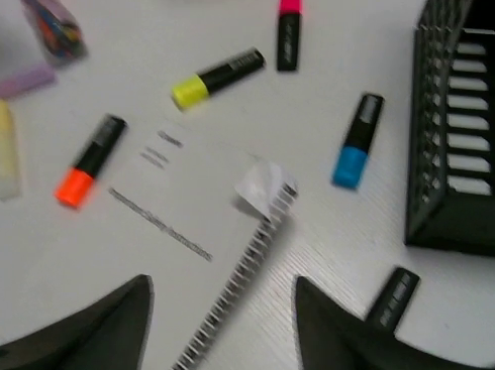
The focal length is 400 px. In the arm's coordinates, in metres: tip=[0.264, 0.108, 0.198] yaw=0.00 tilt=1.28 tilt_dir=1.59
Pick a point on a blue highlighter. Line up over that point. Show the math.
Blue highlighter: at (354, 155)
Spot straight below the gripper: (245, 350)
Gap right in the picture ≈ 0.101 m
Gap up in the picture ≈ 0.173 m
Picture right, in the arm's axes = (cos(yaw), sin(yaw)) = (cos(0.00), sin(0.00)) = (1.000, 0.000)
Picture up, in the arm's axes = (-sin(yaw), cos(yaw)) = (0.000, 1.000)
Move = gap right · picture right + gap up · picture up = 0.101 · (1.000, 0.000) + 0.173 · (0.000, 1.000) = (0.101, 0.173) m
Target = tip + move = (0.264, 0.108) + (0.101, 0.173) = (0.365, 0.281) m
Length of the move = √(0.101² + 0.173²) = 0.200 m
Lined up before moving (within 0.02 m)? 0.200 ≥ 0.02, so no
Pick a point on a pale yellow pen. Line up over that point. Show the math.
Pale yellow pen: at (6, 164)
Spot straight below the gripper: (245, 350)
Gap right in the picture ≈ -0.246 m
Gap up in the picture ≈ 0.183 m
Picture right, in the arm's axes = (cos(yaw), sin(yaw)) = (cos(0.00), sin(0.00)) = (1.000, 0.000)
Picture up, in the arm's axes = (-sin(yaw), cos(yaw)) = (0.000, 1.000)
Move = gap right · picture right + gap up · picture up = -0.246 · (1.000, 0.000) + 0.183 · (0.000, 1.000) = (-0.246, 0.183) m
Target = tip + move = (0.264, 0.108) + (-0.246, 0.183) = (0.018, 0.291) m
Length of the move = √((-0.246)² + 0.183²) = 0.307 m
Lined up before moving (within 0.02 m)? 0.307 ≥ 0.02, so no
